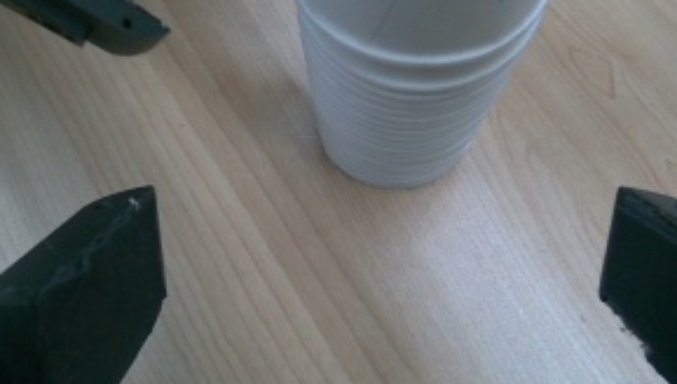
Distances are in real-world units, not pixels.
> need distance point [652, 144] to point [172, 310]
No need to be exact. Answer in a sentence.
The Euclidean distance from point [652, 144] to point [172, 310] measures 9 inches.
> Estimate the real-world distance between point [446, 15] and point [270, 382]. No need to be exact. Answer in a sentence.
The Euclidean distance from point [446, 15] to point [270, 382] measures 6 inches.
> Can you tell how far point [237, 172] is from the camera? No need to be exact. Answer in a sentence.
The range from the camera to point [237, 172] is 9 inches.
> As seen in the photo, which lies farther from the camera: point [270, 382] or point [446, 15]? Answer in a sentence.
Of point [270, 382] and point [446, 15], the more distant from the viewpoint is point [270, 382].
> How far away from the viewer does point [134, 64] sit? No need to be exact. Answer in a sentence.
The photo places point [134, 64] at a depth of 10 inches.
